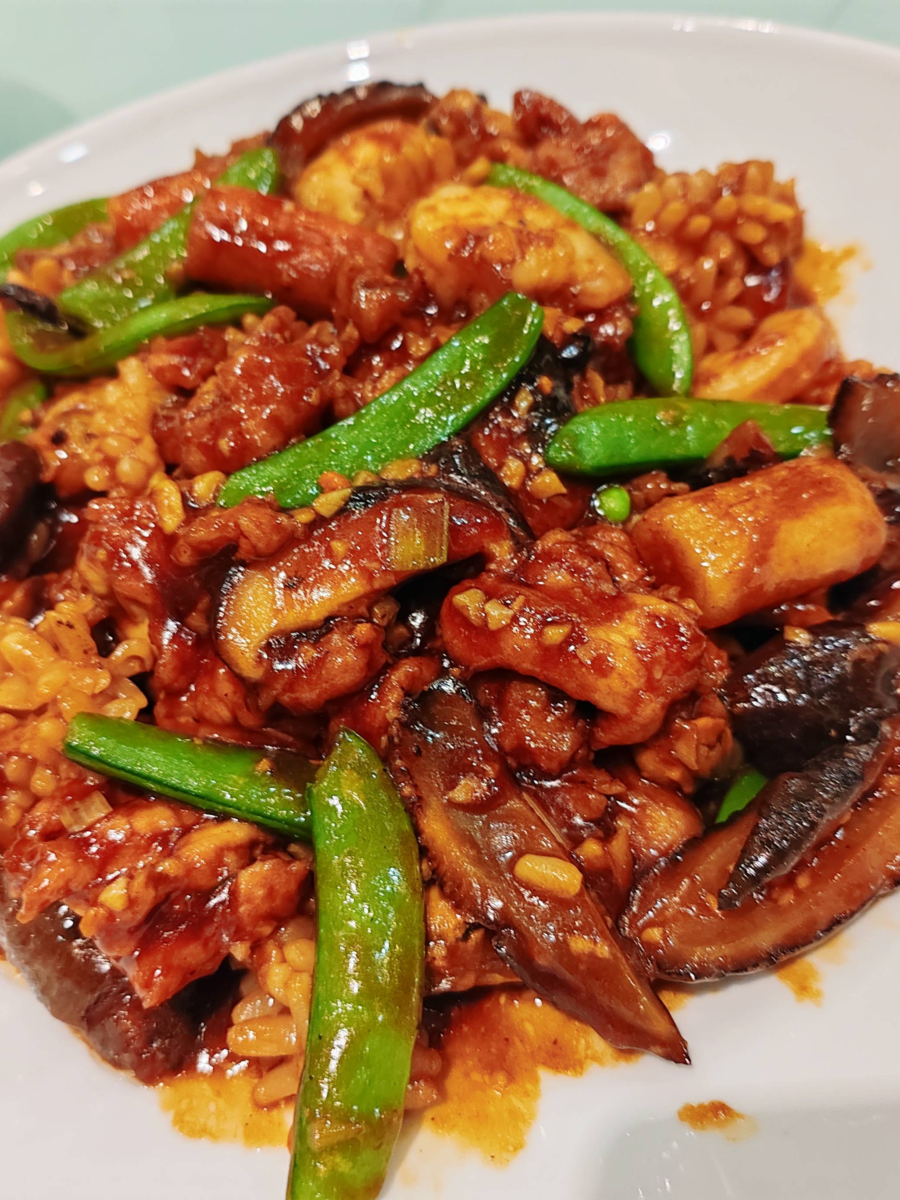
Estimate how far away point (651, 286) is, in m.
0.215
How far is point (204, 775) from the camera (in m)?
0.163
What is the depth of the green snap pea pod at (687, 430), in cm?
19.1
